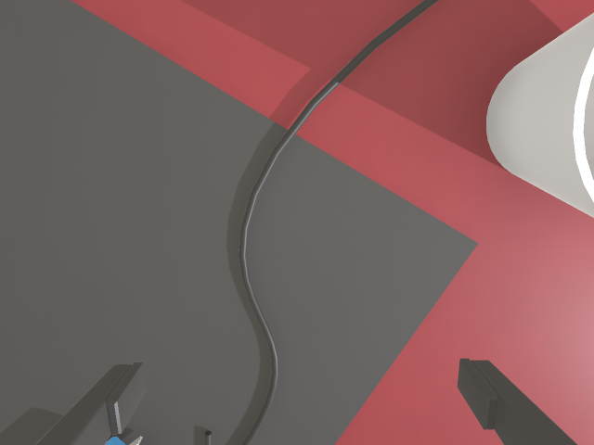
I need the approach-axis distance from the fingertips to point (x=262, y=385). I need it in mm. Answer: 104 millimeters or so.
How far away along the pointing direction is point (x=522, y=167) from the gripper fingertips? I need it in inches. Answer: Point (x=522, y=167) is 2.9 inches ahead.
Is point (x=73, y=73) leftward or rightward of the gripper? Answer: left
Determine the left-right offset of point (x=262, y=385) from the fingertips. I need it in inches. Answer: I'd say 0.8 inches to the left.
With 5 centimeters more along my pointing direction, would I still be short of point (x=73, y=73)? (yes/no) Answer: Yes
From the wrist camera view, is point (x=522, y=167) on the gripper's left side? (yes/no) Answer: No
